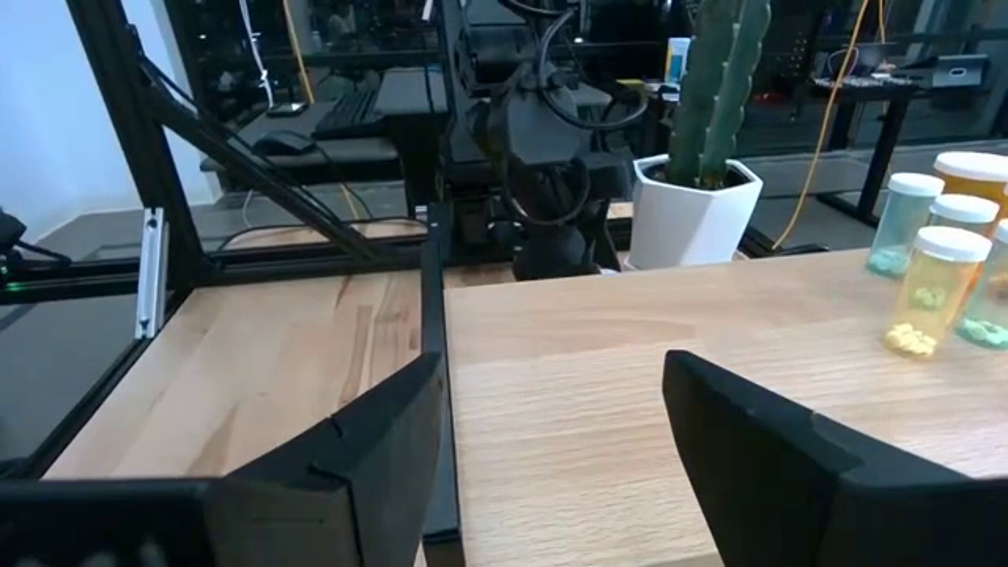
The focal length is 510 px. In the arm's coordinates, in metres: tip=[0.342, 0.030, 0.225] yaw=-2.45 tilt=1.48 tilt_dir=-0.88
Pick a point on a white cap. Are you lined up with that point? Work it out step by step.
White cap: at (953, 244)
Spot straight below the gripper: below the picture
Error right in the picture ≈ 0.185 m
Error up in the picture ≈ 0.120 m
Picture right, in the arm's axes = (cos(yaw), sin(yaw)) = (cos(-2.45), sin(-2.45)) = (-0.770, -0.638)
Picture up, in the arm's axes = (-sin(yaw), cos(yaw)) = (0.638, -0.770)
Move = error right × picture right + error up × picture up = 0.185 × (-0.770, -0.638) + 0.120 × (0.638, -0.770) = (-0.066, -0.210) m
Goal = tip + move = (0.342, 0.030) + (-0.066, -0.210) = (0.276, -0.180) m
Distance to move = √((-0.066)² + (-0.210)²) = 0.220 m
Lined up (within 0.02 m)? 0.220 ≥ 0.02, so no
